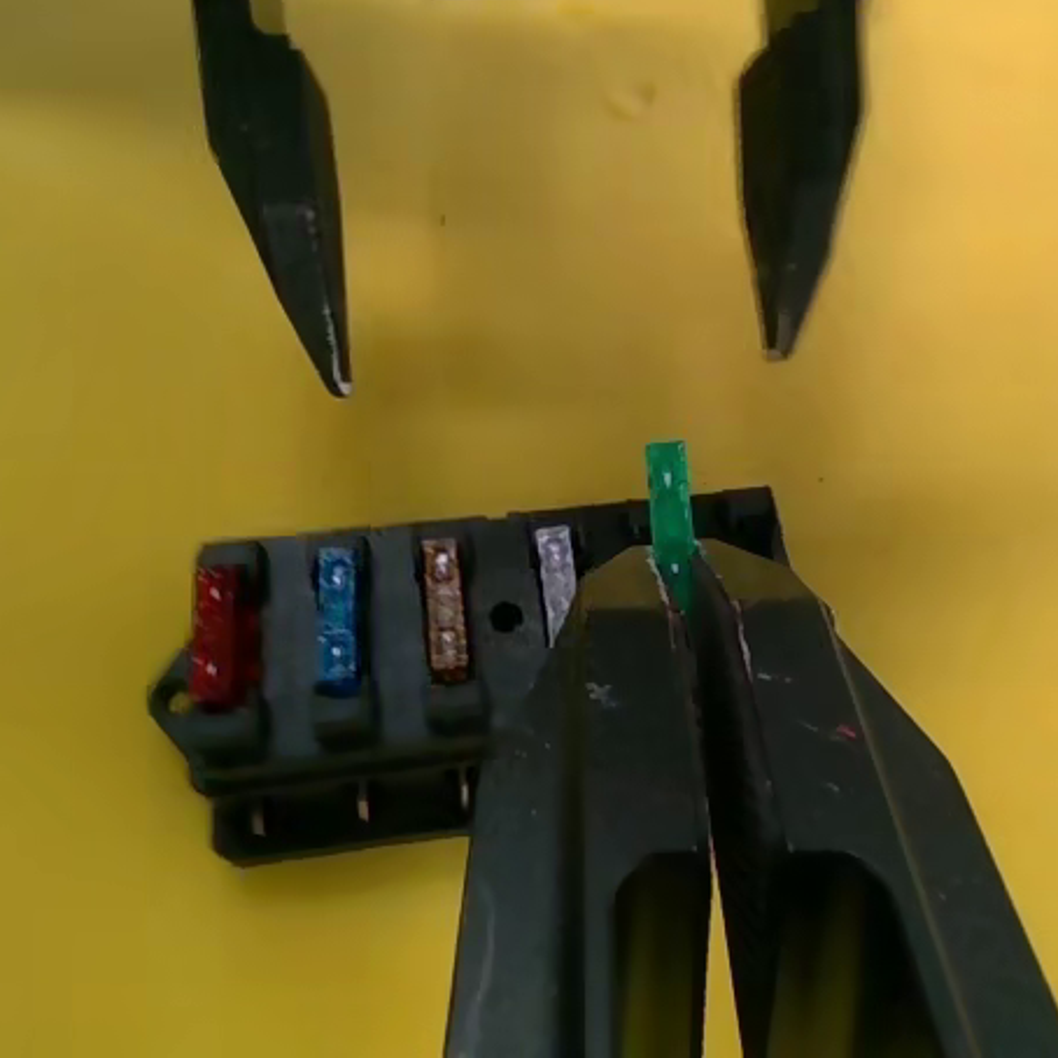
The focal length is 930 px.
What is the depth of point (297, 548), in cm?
13.6
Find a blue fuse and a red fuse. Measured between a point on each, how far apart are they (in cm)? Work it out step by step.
Blue fuse: at (339, 562), depth ≈ 13.0 cm
Red fuse: at (224, 625), depth ≈ 12.4 cm
Gap in the image plane ≈ 1.6 cm
Depth gap = 13.0 - 12.4 = 0.6 cm
Distance = √(gap in the image plane² + depth gap²) = √(1.6² + 0.6²) = 1.7 cm
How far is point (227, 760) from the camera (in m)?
0.122
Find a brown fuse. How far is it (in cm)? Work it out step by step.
Location: (441, 555)
Opposite edges: (440, 538), (450, 680)
Size in the image = √((450 - 440)² + (680 - 538)²) = 142 px
Real size ≈ 2.0 cm
Distance from the camera = focal length · real size / size in the image = 930 · 2.0 / 142 = 13.1 cm
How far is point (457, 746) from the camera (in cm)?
12.6
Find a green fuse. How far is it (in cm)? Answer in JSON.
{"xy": [674, 546], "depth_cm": 10.2}
